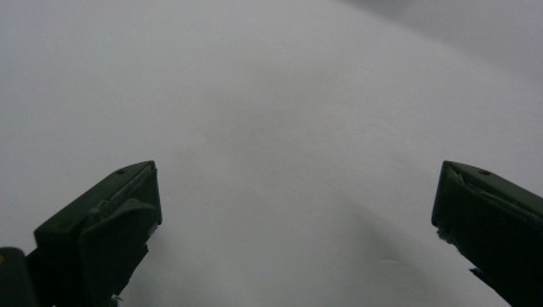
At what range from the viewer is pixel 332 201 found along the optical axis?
0.124 meters

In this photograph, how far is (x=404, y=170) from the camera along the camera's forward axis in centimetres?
13.1

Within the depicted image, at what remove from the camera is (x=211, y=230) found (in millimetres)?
118

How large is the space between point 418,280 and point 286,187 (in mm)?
65

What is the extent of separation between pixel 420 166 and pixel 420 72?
6.2 cm

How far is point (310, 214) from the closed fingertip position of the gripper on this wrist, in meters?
0.024

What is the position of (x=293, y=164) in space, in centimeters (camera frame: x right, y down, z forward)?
(1.1, 0.5, 13.2)

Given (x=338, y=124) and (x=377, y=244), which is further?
(x=338, y=124)

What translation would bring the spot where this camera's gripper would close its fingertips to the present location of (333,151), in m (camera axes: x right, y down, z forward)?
(0.022, -0.007, 0.023)

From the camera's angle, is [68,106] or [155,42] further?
[155,42]

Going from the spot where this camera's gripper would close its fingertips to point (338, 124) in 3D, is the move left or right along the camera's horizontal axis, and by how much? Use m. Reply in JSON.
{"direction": "right", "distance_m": 0.026}

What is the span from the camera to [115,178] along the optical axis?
75mm

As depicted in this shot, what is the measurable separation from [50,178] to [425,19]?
0.232m

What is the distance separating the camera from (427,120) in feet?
0.475

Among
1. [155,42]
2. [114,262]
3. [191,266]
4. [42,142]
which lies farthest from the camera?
[155,42]

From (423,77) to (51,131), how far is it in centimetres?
20.1

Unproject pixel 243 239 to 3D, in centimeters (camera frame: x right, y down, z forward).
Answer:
(-1.1, 3.6, 11.6)

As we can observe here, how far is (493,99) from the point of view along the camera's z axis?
152 mm

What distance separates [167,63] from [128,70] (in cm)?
2.2

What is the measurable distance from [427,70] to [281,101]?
0.088m

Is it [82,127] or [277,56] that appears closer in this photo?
[82,127]

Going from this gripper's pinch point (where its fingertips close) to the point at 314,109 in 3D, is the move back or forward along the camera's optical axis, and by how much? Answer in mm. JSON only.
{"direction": "forward", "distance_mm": 35}

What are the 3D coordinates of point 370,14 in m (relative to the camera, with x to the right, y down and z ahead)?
(0.066, -0.092, 0.183)

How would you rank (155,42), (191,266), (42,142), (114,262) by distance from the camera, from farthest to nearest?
(155,42) > (42,142) > (191,266) > (114,262)

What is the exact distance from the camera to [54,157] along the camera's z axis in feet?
0.434

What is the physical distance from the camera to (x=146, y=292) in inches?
4.18

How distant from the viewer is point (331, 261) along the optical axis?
0.369 ft
